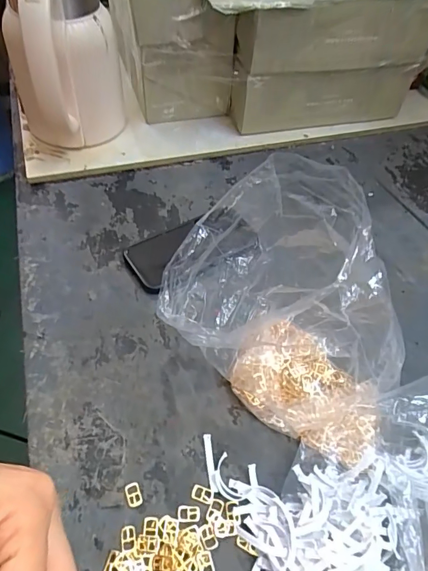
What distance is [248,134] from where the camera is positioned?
662 mm

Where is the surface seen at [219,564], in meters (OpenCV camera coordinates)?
(0.005, 0.219, 0.322)

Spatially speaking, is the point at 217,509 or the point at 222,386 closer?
the point at 217,509

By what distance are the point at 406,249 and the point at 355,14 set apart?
326mm

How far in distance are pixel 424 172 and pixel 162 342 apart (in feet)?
1.674

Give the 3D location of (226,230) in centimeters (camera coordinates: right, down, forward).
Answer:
(1.0, -4.2, 31.1)

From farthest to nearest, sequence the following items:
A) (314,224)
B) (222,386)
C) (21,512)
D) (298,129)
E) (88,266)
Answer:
(298,129)
(88,266)
(222,386)
(314,224)
(21,512)

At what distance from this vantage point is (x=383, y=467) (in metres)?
0.360

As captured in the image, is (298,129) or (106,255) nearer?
(106,255)

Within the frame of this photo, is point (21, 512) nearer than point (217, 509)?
Yes

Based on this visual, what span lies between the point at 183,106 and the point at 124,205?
0.712 feet

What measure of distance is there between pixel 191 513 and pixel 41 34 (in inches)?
20.85

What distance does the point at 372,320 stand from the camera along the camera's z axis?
26.5cm

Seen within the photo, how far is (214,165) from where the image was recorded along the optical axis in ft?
2.093

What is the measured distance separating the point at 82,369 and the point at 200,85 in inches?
18.40

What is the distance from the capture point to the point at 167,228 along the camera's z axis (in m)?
0.538

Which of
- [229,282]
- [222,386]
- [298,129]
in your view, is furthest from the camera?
[298,129]

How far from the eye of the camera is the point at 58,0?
0.497 meters

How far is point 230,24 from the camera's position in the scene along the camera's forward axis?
21.51 inches

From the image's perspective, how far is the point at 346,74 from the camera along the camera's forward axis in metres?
0.630

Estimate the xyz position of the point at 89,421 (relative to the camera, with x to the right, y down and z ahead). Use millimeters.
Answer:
(-118, 128, 385)

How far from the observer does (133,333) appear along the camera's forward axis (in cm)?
44.5

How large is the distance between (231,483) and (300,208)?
0.798ft
